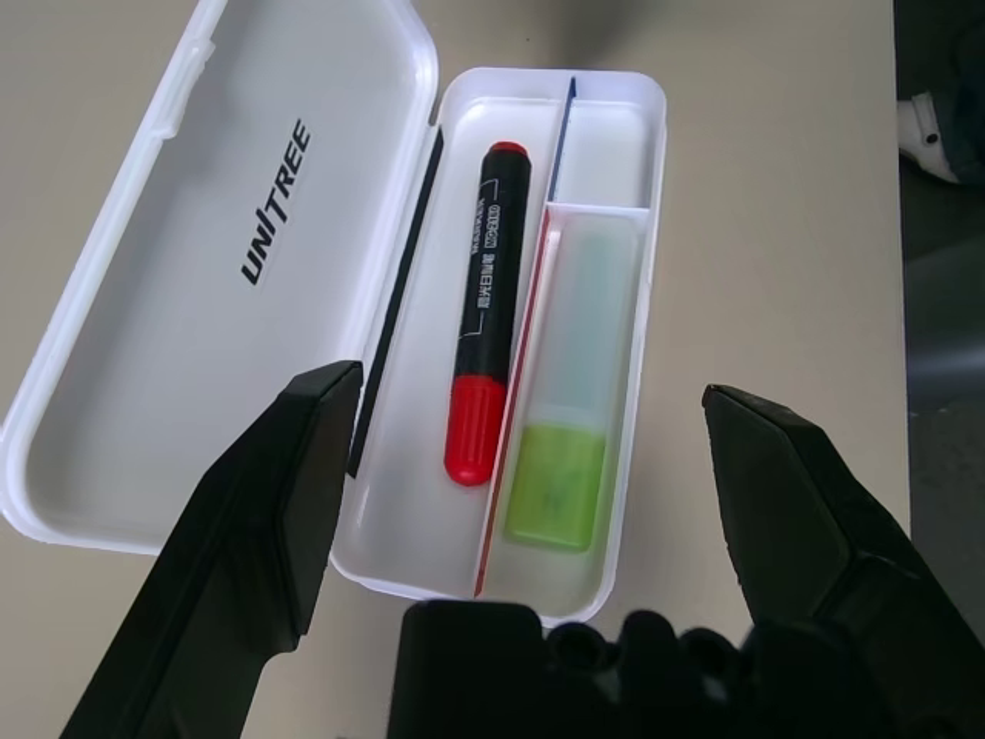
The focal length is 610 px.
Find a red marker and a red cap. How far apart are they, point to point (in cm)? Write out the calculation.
Red marker: at (484, 334), depth ≈ 20.1 cm
Red cap: at (477, 408), depth ≈ 19.4 cm
Gap across the image ≈ 2.4 cm
Depth gap = 20.1 − 19.4 = 0.7 cm
Distance = √(gap across the image² + depth gap²) = √(2.4² + 0.7²) = 2.5 cm
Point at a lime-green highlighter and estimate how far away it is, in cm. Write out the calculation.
Pixel: (570, 431)
Edge pixels: (532, 373), (622, 388)
Apparent span = √((622 − 532)² + (388 − 373)²) = 91 px
Physical span ≈ 2.9 cm
Depth = focal length × physical span ÷ apparent span = 610 × 2.9 ÷ 91 = 19.4 cm
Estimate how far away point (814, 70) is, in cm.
22.9
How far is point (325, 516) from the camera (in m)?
0.100
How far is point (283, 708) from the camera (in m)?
0.173
